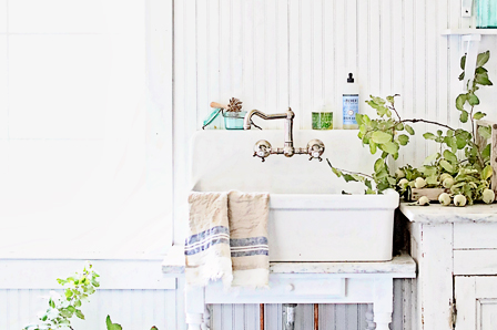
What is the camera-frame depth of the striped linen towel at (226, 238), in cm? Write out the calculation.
Edges: (225, 192), (225, 286)
Actual span parallel to the image plane ≈ 32.3 cm
Span in the image = 286 - 192 = 94 px
Focal length ≈ 1000 px
Depth = focal length · actual span / span in the image = 1000 · 32.3 / 94 = 343.6 cm
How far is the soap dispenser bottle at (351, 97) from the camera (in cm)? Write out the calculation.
Edges: (351, 72), (350, 129)
Actual span parallel to the image plane ≈ 22.3 cm
Span in the image = √((351 - 350)² + (129 - 72)²) = 57 px
Depth = focal length · actual span / span in the image = 1000 · 22.3 / 57 = 391.2 cm
